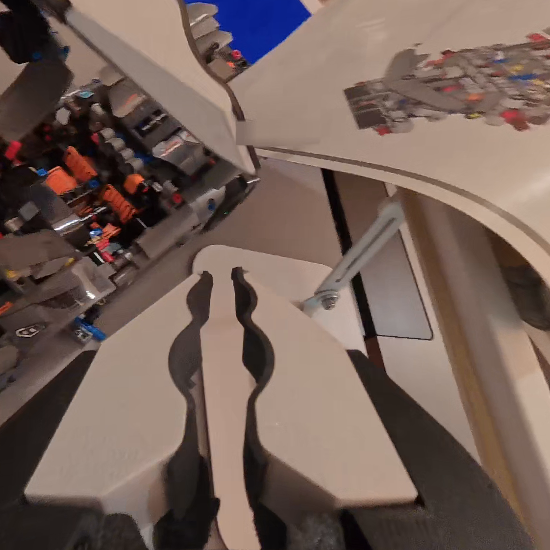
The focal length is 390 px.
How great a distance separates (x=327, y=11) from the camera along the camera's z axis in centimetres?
25.7

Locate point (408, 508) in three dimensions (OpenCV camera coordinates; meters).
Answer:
(0.020, 0.037, 0.063)

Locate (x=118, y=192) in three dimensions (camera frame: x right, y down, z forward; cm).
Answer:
(-10.3, -5.2, 24.5)

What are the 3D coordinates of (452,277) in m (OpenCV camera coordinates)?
(0.069, 0.002, 0.173)

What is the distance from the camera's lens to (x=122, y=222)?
0.823 feet

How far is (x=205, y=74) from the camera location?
11.0 cm

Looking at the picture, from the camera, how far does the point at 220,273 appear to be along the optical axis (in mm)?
312

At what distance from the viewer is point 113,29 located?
0.097 m

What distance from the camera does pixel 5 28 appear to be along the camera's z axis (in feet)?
0.565

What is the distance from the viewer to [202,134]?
121 mm

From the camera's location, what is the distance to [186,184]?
272 millimetres

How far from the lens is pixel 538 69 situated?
15.3cm
